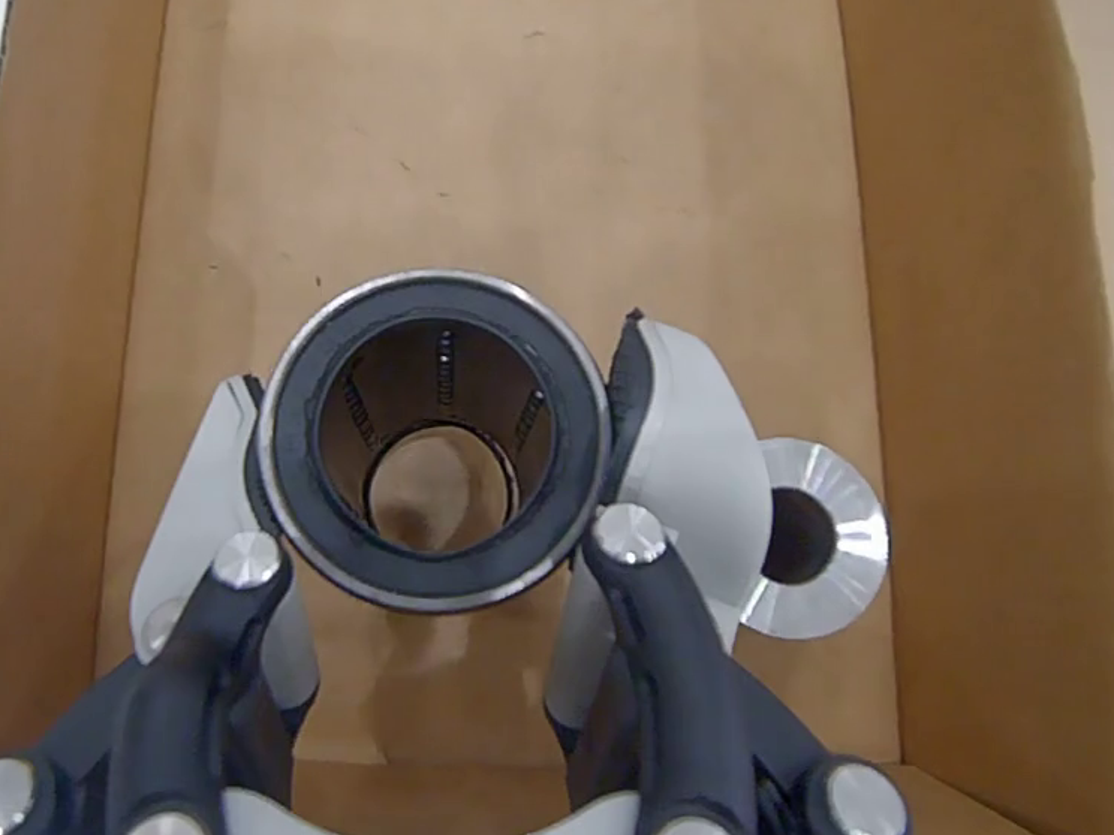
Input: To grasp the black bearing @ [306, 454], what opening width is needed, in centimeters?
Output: 5.1
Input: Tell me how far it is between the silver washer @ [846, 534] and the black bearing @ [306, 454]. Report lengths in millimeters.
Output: 103
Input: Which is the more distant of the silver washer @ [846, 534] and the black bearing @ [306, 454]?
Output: silver washer
